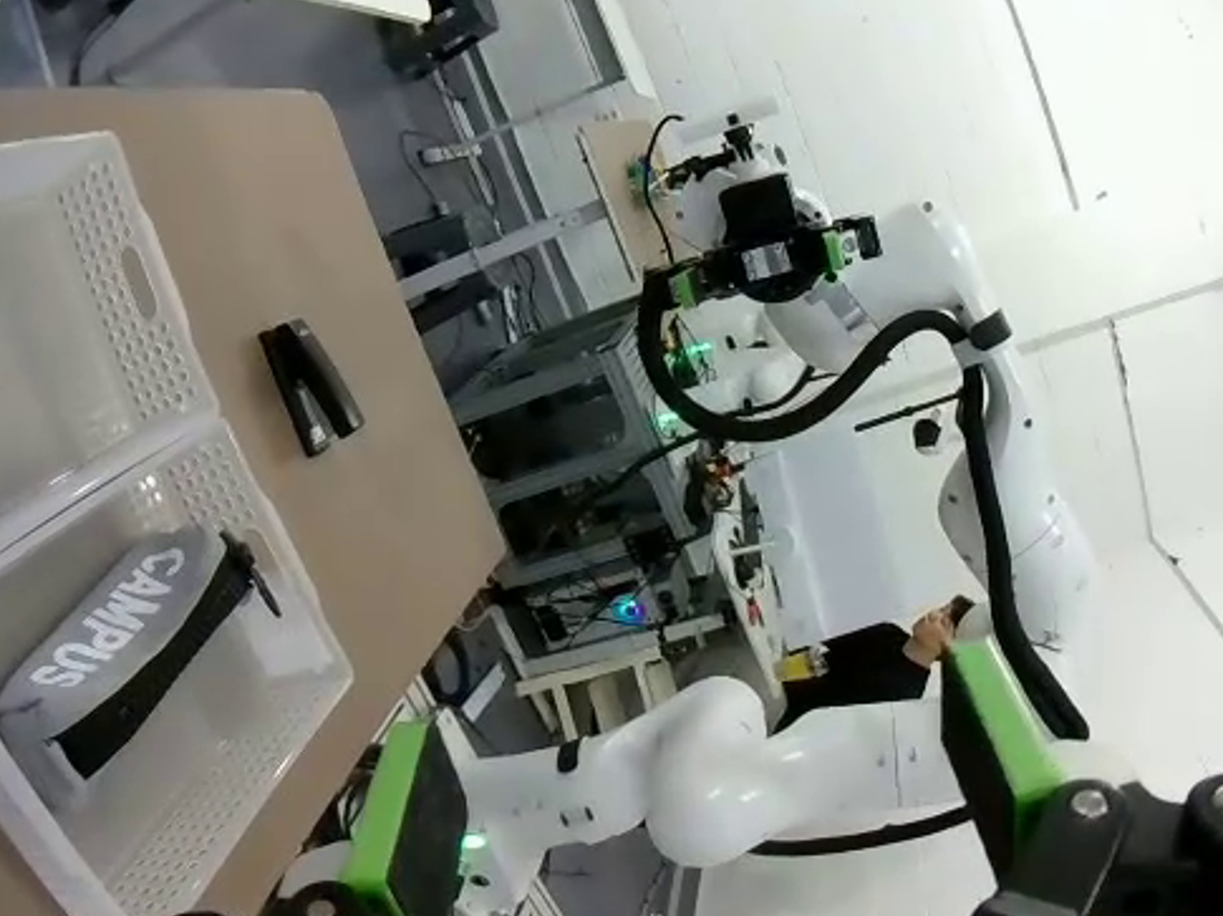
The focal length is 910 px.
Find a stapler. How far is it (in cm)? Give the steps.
Position in the image: (308, 384)
Endpoints: (279, 326), (335, 437)
Span in the image = sqrt((335 - 279)^2 + (437 - 326)^2) = 124 px
Physical span: about 10.6 cm
Distance = focal length * physical span / span in the image = 910 * 10.6 / 124 = 77.8 cm
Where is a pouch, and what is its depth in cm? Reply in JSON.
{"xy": [129, 627], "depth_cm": 47.0}
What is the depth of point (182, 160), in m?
0.665
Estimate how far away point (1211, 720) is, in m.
2.879
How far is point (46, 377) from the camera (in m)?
0.532
